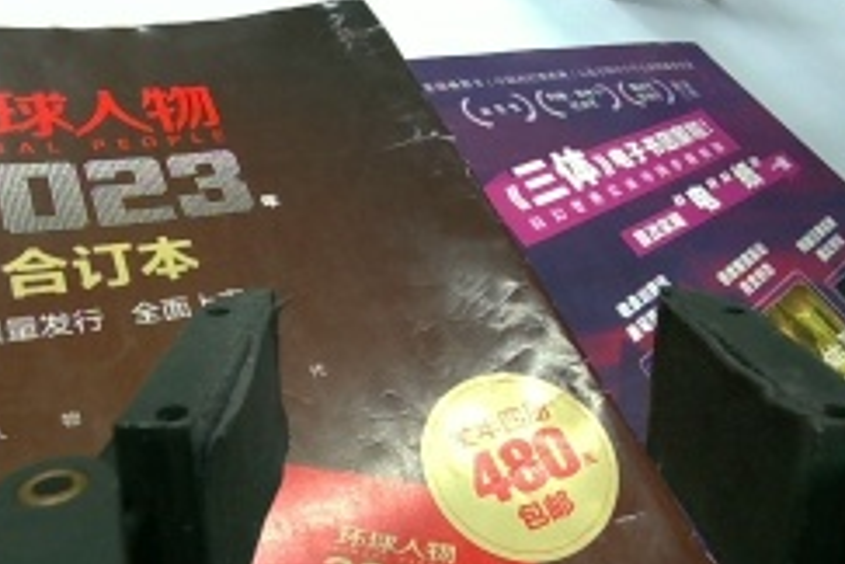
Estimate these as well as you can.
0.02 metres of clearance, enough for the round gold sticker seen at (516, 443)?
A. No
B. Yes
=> A
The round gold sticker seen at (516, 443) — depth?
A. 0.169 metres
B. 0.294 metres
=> A
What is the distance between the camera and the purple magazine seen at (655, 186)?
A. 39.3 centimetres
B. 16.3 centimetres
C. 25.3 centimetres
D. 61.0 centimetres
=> C
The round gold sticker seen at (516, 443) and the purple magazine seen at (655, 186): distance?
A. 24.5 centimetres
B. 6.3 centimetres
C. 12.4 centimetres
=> C
